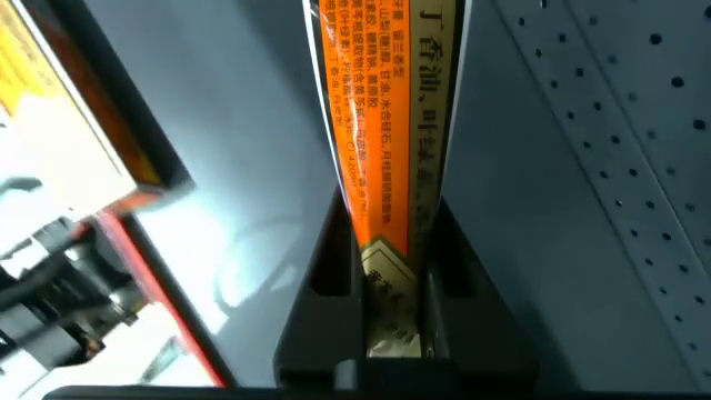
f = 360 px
**Question:** Estimate how far from the lens the orange box at pixel [382, 122] is. [cm]
**Answer:** 7.3

**Question:** Depth to the point at [257, 269], please. [cm]
**Answer:** 24.8

**Question:** What's the range from the camera to the point at [58, 140] (cm)?
**Answer:** 18.5

**Question:** The point at [674, 280] farther than the point at [698, 172] by (cm)?
**Answer:** 5.6

**Question:** Report the depth value at the point at [204, 268]. [cm]
**Answer:** 24.2

**Question:** Camera distance of the point at [222, 305] (cm)?
**Answer:** 24.4

**Question:** Roughly how far is the orange box at pixel [382, 122] from the point at [222, 305] in the actual scene (cm)?
**Answer:** 21.4

